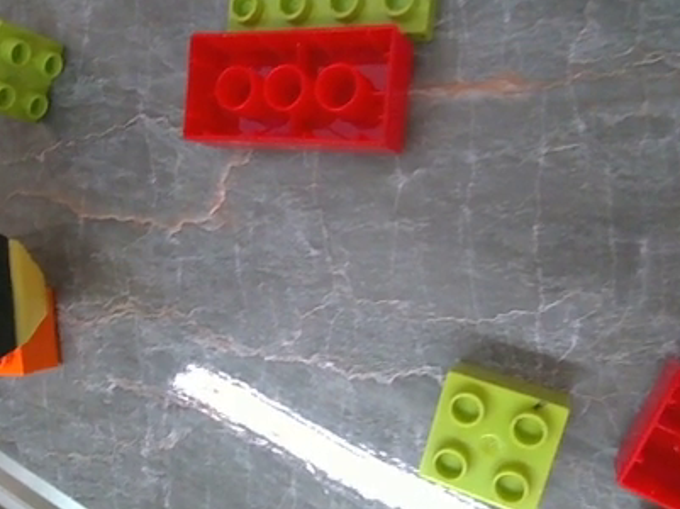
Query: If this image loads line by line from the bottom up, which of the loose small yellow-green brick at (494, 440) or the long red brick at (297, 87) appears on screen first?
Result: the loose small yellow-green brick
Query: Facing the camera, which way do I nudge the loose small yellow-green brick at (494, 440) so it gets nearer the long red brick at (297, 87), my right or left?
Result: right
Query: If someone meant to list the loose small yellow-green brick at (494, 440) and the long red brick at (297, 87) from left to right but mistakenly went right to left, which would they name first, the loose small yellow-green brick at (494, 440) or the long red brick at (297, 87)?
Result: the loose small yellow-green brick
